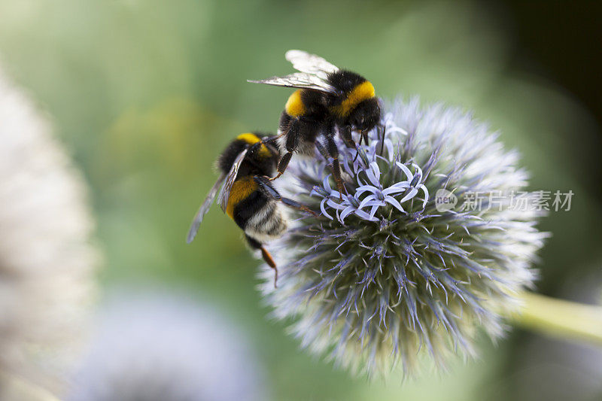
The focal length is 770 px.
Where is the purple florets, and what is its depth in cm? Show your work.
Pixel: (404, 244)
Opposite edges: (305, 345), (499, 144)
Size in pixels = sqrt((499 - 305)^2 + (345 - 144)^2) = 279 px
Actual size: about 3.9 cm
Depth = focal length * actual size / size in pixels = 770 * 3.9 / 279 = 10.8 cm
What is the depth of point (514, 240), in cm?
10.9
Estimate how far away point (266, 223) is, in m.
0.105
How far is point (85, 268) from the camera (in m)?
0.139
